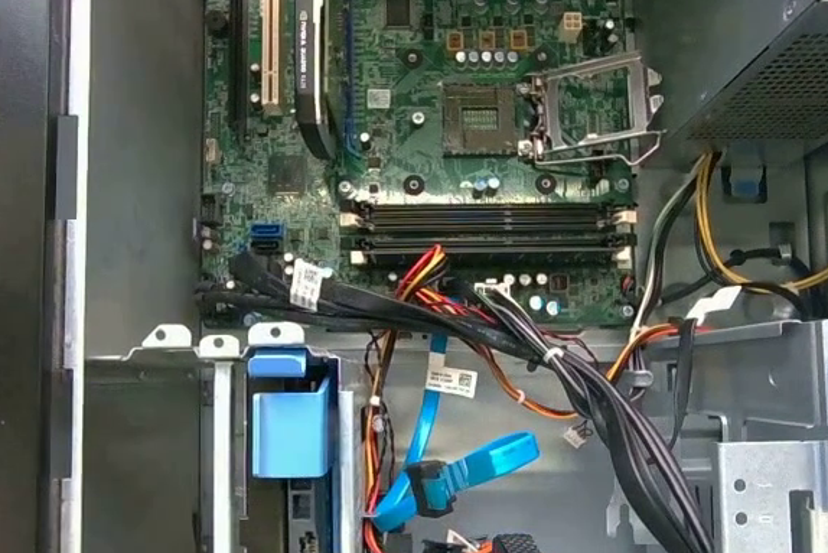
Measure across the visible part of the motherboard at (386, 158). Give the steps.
Actual span ≈ 23.8 cm
Opposite edges: (204, 158), (626, 158)
Span in pixels = 626 - 204 = 422 px
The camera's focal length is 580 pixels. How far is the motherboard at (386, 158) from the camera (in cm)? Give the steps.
Depth = focal length * actual span / span in pixels = 580 * 23.8 / 422 = 32.7 cm
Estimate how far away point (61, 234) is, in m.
0.17
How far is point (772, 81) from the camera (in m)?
0.24
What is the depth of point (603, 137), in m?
0.31
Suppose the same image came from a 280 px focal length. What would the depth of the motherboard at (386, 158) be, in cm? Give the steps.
Depth = focal length * actual span / span in pixels = 280 * 23.8 / 422 = 15.8 cm
